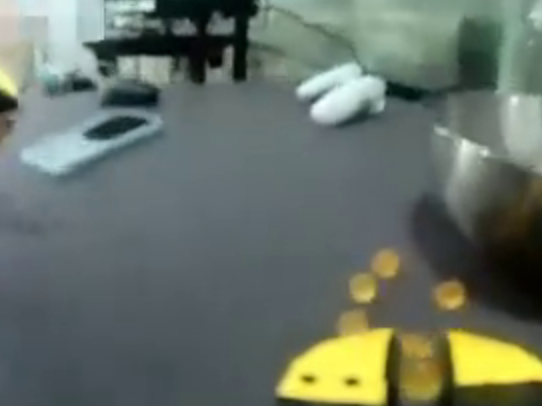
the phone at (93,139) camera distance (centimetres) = 41.8
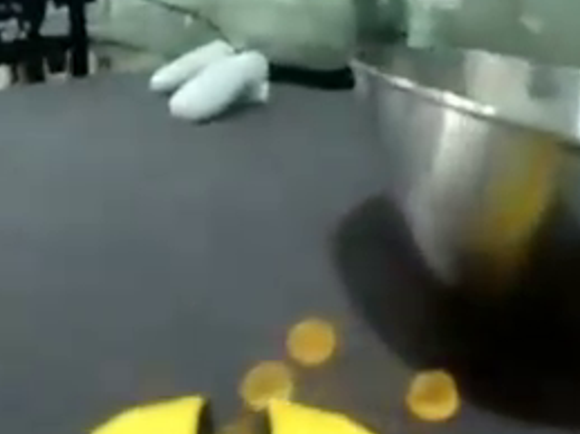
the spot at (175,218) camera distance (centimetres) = 23.2
